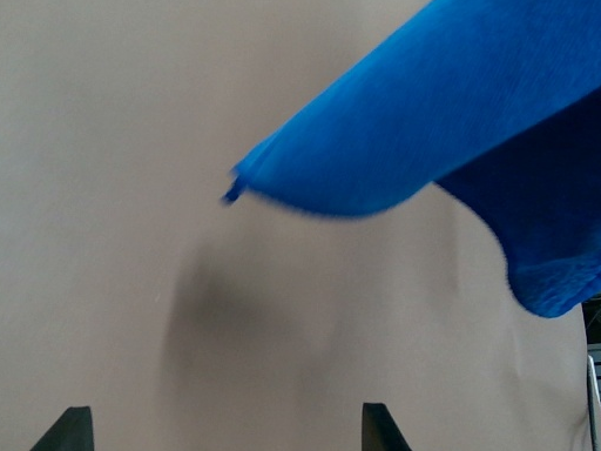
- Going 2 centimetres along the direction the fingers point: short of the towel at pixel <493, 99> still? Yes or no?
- Yes
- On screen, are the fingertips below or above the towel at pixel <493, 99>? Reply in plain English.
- The fingertips appear below the towel at pixel <493, 99> in the 2D image.
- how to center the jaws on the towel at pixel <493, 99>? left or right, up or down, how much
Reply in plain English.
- Go 10.8 centimetres right and 11.9 centimetres up.
